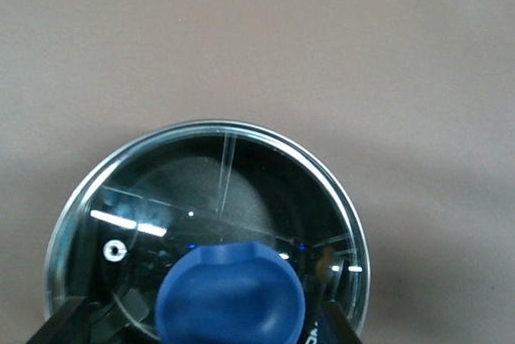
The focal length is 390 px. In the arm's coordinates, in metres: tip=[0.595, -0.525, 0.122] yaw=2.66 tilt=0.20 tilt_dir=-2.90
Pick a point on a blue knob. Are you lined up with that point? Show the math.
Blue knob: pixel (230, 304)
Spot straight below the gripper: (204, 322)
Error right in the image: about 0.010 m
Error up in the image: about 0.009 m
Image right, in the arm's axes = (cos(yaw), sin(yaw)) = (cos(2.66), sin(2.66)) = (-0.886, 0.463)
Image up, in the arm's axes = (-sin(yaw), cos(yaw)) = (-0.463, -0.886)
Move = error right * image right + error up * image up = 0.010 * (-0.886, 0.463) + 0.009 * (-0.463, -0.886) = (-0.013, -0.003) m
New position = tip + move = (0.595, -0.525) + (-0.013, -0.003) = (0.582, -0.528) m
Distance to move = sqrt((-0.013)^2 + (-0.003)^2) = 0.013 m
Lined up (within 0.02 m)? 0.013 < 0.02, so yes
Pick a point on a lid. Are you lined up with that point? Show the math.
Lid: pixel (192, 186)
Spot straight below the gripper: (204, 322)
Error right in the image: about 0.003 m
Error up in the image: about 0.060 m
Image right, in the arm's axes = (cos(yaw), sin(yaw)) = (cos(2.66), sin(2.66)) = (-0.886, 0.463)
Image up, in the arm's axes = (-sin(yaw), cos(yaw)) = (-0.463, -0.886)
Move = error right * image right + error up * image up = 0.003 * (-0.886, 0.463) + 0.060 * (-0.463, -0.886) = (-0.030, -0.052) m
New position = tip + move = (0.595, -0.525) + (-0.030, -0.052) = (0.565, -0.577) m
Distance to move = sqrt((-0.030)^2 + (-0.052)^2) = 0.060 m
Lined up (within 0.02 m)? 0.060 >= 0.02, so no
